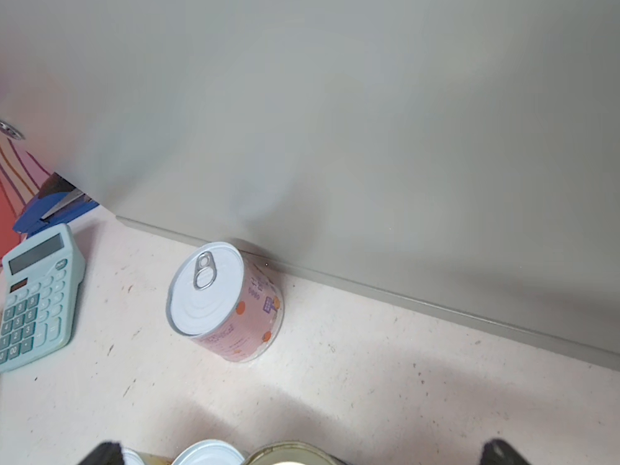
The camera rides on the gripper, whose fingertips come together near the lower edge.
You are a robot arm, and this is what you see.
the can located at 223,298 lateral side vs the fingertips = left
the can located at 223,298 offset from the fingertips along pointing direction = 7.6 inches
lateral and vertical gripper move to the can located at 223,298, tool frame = left by 2.1 inches and down by 3.8 inches
